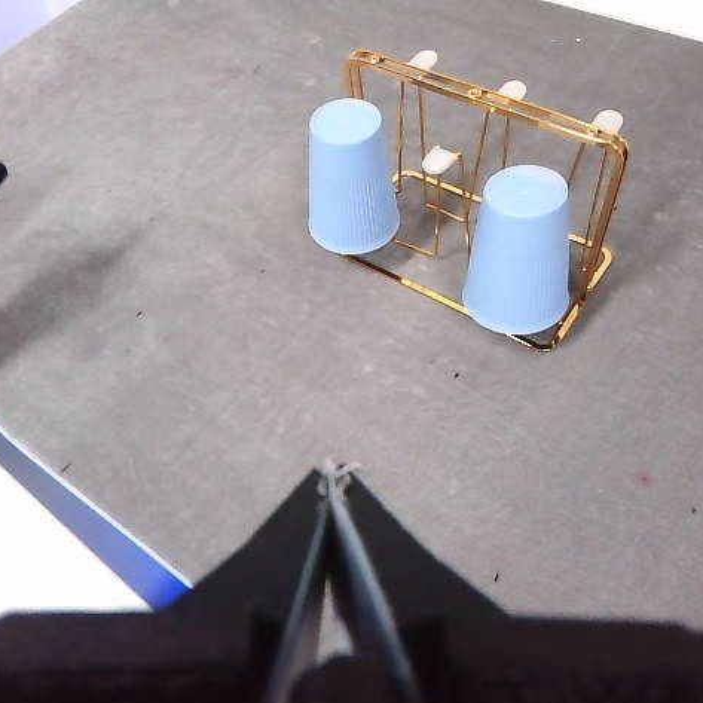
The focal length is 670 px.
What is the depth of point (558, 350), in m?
0.555
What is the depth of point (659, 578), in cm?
45.2
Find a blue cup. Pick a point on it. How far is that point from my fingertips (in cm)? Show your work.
Where the fingertips would meet: pixel (342, 515), depth ≈ 12.3 cm
Blue cup: pixel (352, 208), depth ≈ 53.6 cm
Ahead = object depth − fingertip depth = 53.6 − 12.3 = 41.3 cm
Right of the fingertips ≈ 1.1 cm
Down from the fingertips ≈ -14.6 cm
Distance = √(ahead² + right² + down²) = √(41.3² + 1.1² + (-14.6)²) = 43.8 cm
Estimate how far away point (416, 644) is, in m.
0.067
